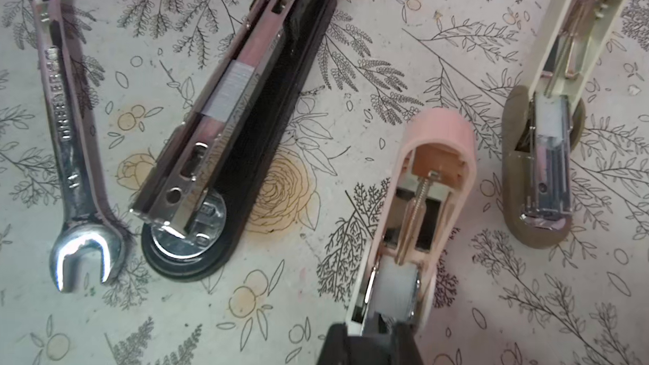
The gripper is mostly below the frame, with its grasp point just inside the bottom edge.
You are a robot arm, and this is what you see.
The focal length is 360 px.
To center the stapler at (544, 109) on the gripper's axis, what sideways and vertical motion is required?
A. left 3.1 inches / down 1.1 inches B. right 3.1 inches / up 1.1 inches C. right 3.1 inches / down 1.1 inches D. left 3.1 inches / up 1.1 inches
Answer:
B. right 3.1 inches / up 1.1 inches
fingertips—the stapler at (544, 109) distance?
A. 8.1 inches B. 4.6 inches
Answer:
B. 4.6 inches
